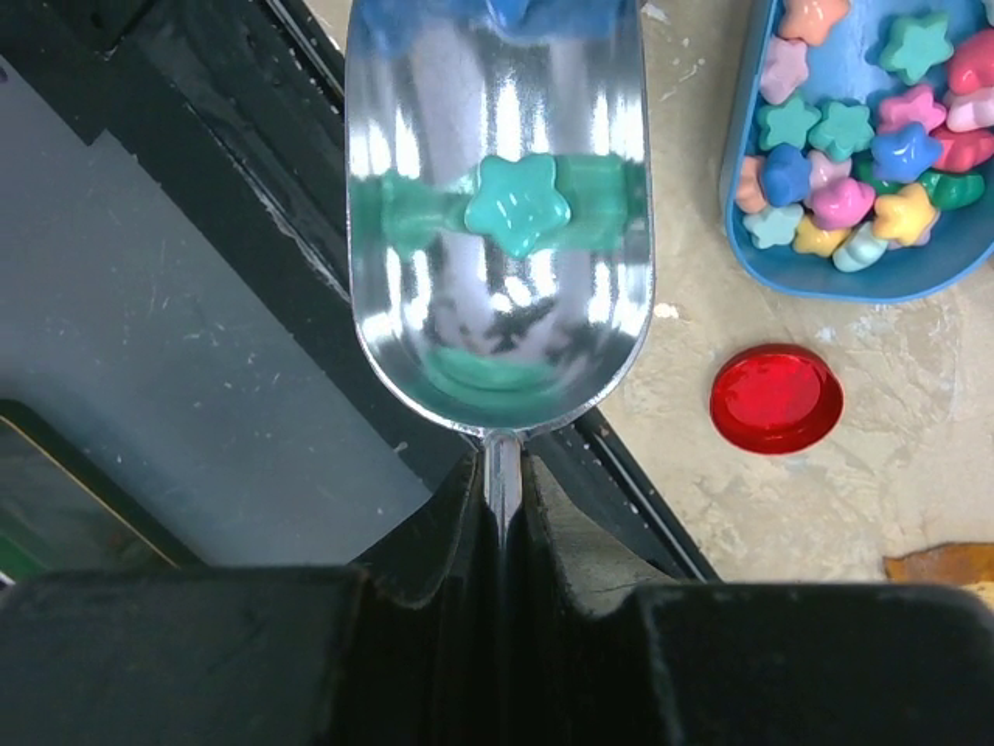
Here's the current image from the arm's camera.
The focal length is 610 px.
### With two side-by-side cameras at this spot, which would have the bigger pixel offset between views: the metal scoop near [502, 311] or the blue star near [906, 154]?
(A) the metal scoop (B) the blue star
A

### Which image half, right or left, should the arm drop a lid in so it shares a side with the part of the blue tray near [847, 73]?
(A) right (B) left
A

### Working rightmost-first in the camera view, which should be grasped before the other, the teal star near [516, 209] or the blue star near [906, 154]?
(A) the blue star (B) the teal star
A

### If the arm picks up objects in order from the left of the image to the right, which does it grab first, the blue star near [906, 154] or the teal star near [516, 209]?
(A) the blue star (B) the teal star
B

